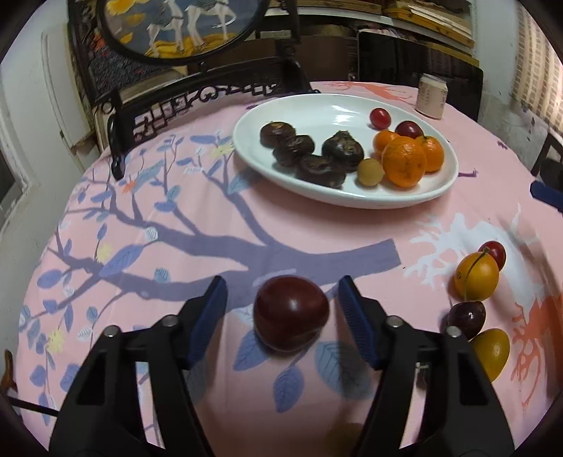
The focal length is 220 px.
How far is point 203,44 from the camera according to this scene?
251mm

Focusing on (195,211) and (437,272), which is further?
(195,211)

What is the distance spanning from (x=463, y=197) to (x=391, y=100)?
33.1 cm

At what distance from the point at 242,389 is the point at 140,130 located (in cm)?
39.6

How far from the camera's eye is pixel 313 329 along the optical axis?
94mm

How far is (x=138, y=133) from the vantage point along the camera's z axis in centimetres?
29.5

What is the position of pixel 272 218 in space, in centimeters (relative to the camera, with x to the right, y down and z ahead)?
(-0.7, -0.3, 17.1)

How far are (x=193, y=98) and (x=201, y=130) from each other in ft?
0.252

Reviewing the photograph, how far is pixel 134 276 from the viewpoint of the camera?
143 millimetres

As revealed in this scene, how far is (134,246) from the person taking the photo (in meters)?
0.165

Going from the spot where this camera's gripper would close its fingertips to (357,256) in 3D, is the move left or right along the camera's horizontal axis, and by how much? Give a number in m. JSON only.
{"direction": "right", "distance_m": 0.054}

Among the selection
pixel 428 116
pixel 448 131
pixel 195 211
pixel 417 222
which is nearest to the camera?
pixel 417 222

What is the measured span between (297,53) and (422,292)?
3.679ft

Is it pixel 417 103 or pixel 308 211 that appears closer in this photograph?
pixel 308 211

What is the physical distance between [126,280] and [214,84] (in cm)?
33.8

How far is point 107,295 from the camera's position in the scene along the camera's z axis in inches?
5.16

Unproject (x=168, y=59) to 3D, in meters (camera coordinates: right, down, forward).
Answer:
(-0.180, -0.260, 0.235)

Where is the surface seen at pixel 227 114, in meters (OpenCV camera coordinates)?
(-0.096, -0.195, 0.345)

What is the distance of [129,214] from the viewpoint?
196 mm

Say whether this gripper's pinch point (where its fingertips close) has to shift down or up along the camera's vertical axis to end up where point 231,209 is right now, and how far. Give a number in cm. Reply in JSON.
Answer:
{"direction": "up", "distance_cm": 4.6}

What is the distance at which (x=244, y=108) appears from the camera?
1.191ft

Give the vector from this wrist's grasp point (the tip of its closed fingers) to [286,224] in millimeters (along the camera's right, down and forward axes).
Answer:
(4, -33, 36)

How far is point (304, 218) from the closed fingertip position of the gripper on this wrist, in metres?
0.057

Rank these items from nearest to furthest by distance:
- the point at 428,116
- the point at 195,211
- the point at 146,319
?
1. the point at 146,319
2. the point at 195,211
3. the point at 428,116

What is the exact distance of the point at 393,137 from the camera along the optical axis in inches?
7.05

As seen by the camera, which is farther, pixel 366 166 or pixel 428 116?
pixel 428 116

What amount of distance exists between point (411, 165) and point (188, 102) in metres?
0.353
